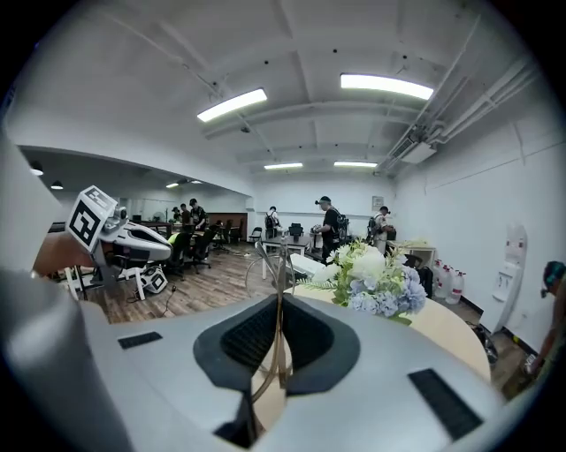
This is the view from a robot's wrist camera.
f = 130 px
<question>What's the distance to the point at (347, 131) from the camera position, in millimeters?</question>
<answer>2579 millimeters.</answer>
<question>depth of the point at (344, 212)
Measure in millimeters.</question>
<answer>4372 millimeters.</answer>
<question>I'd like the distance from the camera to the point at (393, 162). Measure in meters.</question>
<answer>2.859 meters.</answer>
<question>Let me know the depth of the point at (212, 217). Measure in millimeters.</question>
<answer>5852 millimeters.</answer>
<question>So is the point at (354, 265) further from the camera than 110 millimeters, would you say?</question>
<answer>Yes.</answer>
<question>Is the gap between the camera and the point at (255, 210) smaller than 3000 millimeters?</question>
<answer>No.</answer>
